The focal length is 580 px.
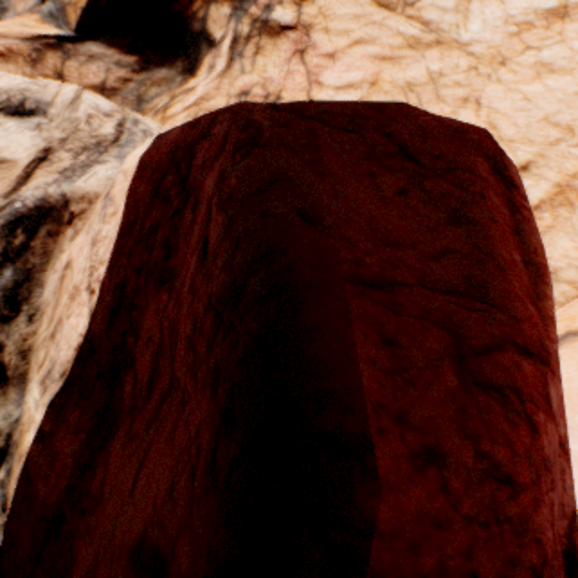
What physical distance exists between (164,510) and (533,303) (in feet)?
4.65

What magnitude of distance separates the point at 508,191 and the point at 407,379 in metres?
1.28

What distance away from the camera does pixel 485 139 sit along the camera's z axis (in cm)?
262

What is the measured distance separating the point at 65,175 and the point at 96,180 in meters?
0.28

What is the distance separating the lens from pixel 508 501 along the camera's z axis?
1561 mm

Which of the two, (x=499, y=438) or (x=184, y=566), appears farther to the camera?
(x=499, y=438)

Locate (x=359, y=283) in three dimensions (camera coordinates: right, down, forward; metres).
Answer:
(0.22, -0.02, 1.78)

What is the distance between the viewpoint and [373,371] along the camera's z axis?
5.16 ft

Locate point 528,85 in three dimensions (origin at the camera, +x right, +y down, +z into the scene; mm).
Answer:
(5134, -4344, 11962)

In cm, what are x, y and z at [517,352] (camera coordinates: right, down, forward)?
(73, 20, 179)

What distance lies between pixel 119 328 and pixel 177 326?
1134 mm

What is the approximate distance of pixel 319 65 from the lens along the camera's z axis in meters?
12.7

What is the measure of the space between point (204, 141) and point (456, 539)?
2071 mm

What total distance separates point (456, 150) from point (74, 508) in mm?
2311

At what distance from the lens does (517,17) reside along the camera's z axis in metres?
13.6

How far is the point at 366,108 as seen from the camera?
8.41 ft

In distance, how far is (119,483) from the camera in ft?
7.66

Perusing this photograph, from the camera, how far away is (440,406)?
1596mm

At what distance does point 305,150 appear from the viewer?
225 cm

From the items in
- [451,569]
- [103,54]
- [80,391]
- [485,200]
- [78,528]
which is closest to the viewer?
[451,569]

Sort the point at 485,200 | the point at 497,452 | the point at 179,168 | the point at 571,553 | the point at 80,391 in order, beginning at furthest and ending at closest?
the point at 80,391 → the point at 179,168 → the point at 485,200 → the point at 571,553 → the point at 497,452

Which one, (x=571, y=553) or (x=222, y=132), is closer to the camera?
(x=571, y=553)

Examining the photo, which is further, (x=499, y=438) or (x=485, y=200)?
(x=485, y=200)
